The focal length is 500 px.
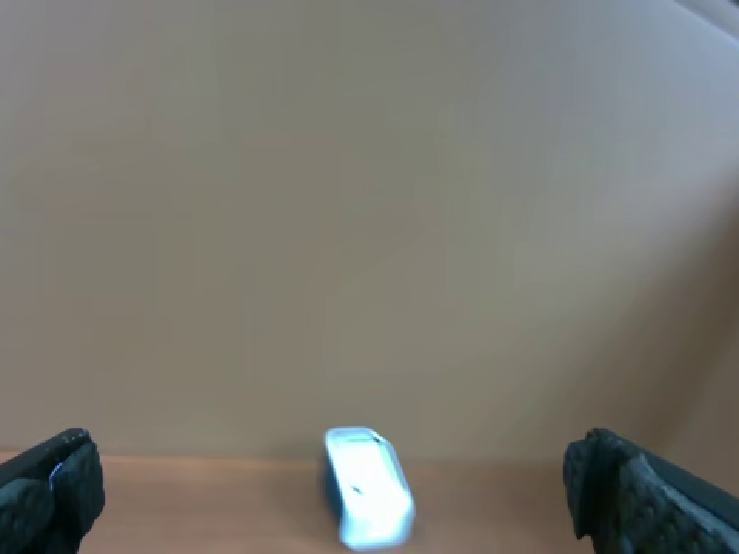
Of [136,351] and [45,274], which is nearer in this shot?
[45,274]

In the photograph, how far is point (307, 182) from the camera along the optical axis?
57.2cm

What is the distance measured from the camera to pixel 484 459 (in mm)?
864

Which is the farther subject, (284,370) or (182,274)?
(284,370)

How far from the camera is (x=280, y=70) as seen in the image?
1.675 feet

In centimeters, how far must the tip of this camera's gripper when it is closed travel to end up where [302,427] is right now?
65.2

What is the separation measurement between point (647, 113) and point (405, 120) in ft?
1.146

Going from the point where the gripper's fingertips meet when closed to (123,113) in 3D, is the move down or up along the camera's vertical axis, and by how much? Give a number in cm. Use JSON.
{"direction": "up", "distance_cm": 19.6}

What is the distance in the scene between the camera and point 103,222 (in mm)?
519

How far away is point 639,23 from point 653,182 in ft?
0.728

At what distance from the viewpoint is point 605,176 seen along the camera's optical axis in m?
0.706

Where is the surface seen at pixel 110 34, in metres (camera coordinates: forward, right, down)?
(0.448, -0.241, -0.225)

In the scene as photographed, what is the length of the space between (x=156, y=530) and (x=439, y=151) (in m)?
0.546

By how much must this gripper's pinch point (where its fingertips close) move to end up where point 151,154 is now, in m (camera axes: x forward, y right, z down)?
(0.409, -0.219, -0.160)

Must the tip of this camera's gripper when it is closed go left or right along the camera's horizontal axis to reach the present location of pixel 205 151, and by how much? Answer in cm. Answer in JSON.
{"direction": "left", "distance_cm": 16.8}

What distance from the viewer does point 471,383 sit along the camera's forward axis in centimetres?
78.5

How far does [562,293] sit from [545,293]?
0.102 feet

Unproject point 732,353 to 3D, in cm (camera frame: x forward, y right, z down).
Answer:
(91.3, 64.1, 13.5)

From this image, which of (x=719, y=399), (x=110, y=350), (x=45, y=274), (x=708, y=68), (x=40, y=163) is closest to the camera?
(x=40, y=163)

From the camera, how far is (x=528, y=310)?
75.9cm

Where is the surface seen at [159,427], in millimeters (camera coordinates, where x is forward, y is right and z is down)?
(640, -276, 197)

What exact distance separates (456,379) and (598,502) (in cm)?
69.5

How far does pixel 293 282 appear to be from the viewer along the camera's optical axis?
0.620m

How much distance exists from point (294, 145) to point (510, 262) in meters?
0.347

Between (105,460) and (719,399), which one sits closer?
(105,460)

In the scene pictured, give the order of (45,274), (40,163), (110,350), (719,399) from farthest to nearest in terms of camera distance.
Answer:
1. (719,399)
2. (110,350)
3. (45,274)
4. (40,163)

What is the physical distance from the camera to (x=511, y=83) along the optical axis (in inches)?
23.78
